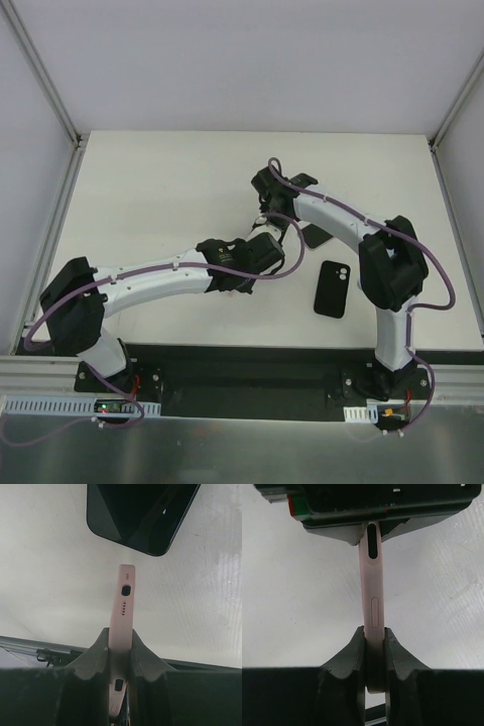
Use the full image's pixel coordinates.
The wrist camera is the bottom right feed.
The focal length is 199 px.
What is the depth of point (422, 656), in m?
0.25
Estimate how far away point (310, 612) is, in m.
0.25
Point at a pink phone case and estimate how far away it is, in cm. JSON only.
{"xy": [374, 600], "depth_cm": 11.2}
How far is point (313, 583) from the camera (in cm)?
24.1
